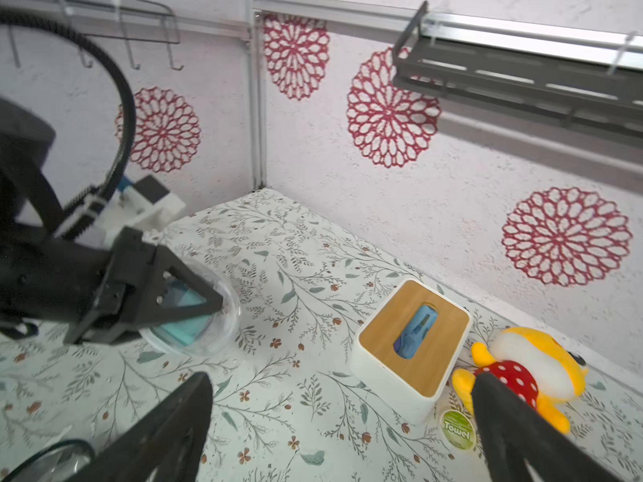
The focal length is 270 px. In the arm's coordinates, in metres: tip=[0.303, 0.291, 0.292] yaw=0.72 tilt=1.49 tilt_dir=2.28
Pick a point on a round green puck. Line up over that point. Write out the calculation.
Round green puck: at (457, 429)
Going straight down, the gripper lands: below the image
Offset right in the image ≈ 0.176 m
Offset up in the image ≈ 0.121 m
Image right, in the arm's axes = (cos(yaw), sin(yaw)) = (cos(0.72), sin(0.72)) = (0.752, 0.659)
Image up, in the arm's axes = (-sin(yaw), cos(yaw)) = (-0.659, 0.752)
Move = offset right * image right + offset up * image up = 0.176 * (0.752, 0.659) + 0.121 * (-0.659, 0.752) = (0.053, 0.207) m
New position = tip + move = (0.303, 0.291) + (0.053, 0.207) = (0.356, 0.498) m
Distance to move = sqrt(0.053^2 + 0.207^2) = 0.214 m
Lined up already (within 0.02 m)? 0.214 >= 0.02, so no
